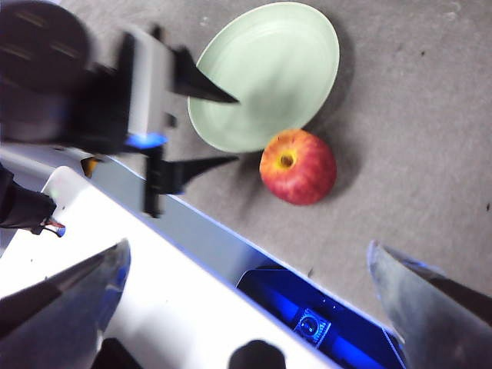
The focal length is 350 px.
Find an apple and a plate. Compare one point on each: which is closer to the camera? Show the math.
Apple: at (299, 165), depth ≈ 31.0 cm
Plate: at (265, 73), depth ≈ 44.2 cm
Depths: 31.0 < 44.2
Closer to the camera: apple
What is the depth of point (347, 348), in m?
0.867
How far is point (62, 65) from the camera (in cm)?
19.9
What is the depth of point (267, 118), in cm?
41.9
